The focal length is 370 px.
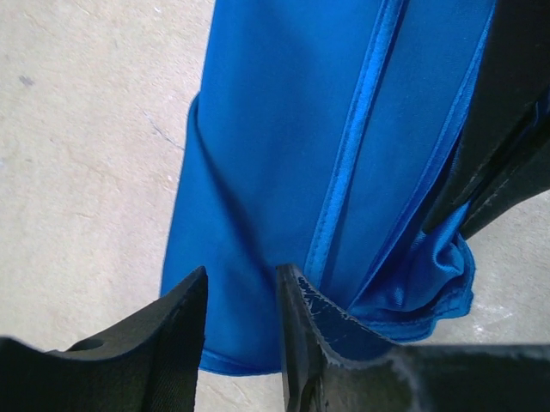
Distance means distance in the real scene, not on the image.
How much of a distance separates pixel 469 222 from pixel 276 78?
10.1 cm

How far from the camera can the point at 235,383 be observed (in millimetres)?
189

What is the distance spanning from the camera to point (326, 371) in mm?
63

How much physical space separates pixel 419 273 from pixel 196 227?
3.83 inches

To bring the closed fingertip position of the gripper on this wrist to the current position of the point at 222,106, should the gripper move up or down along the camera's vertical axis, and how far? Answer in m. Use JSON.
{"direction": "up", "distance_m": 0.072}

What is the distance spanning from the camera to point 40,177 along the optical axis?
0.694ft

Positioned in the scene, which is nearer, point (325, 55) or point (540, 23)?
point (540, 23)

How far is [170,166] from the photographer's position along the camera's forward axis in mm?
192

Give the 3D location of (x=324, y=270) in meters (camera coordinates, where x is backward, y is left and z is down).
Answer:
(-0.166, -0.022, 0.029)

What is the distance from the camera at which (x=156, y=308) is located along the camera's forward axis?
0.098 metres

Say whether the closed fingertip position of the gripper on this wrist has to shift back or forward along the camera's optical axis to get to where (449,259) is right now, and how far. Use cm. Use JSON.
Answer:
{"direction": "back", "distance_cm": 2.3}

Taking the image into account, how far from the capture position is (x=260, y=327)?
0.162 meters

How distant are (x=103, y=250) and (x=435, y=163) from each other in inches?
6.88

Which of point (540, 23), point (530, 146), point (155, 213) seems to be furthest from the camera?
point (155, 213)

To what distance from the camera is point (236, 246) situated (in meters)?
0.165

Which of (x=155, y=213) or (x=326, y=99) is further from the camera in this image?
(x=155, y=213)

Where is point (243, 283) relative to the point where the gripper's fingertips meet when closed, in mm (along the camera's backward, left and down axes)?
(-16, 3, 8)

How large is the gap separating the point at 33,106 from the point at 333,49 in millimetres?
173

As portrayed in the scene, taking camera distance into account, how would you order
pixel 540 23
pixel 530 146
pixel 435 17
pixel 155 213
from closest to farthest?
pixel 540 23 → pixel 530 146 → pixel 435 17 → pixel 155 213

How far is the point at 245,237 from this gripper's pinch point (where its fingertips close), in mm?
25

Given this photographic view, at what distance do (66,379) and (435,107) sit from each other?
15.5cm

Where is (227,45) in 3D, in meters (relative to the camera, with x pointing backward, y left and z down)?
(-0.168, 0.022, -0.073)

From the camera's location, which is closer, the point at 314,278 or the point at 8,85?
the point at 314,278

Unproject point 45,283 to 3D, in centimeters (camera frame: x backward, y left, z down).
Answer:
(-21.4, 13.6, 4.6)

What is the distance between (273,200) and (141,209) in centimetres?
7.6

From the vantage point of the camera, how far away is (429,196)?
15.3 cm

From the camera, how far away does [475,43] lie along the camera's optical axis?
5.87 inches
